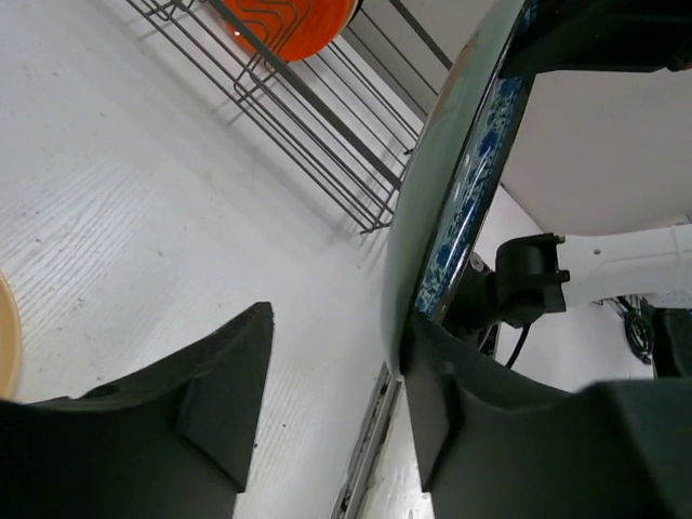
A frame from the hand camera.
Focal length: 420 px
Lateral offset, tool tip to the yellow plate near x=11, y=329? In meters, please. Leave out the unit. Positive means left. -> 0.195
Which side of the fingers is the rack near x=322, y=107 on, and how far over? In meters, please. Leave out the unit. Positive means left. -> 0.015
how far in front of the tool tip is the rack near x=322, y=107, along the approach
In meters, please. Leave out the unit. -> 0.245
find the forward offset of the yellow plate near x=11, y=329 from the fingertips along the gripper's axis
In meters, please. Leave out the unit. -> 0.047
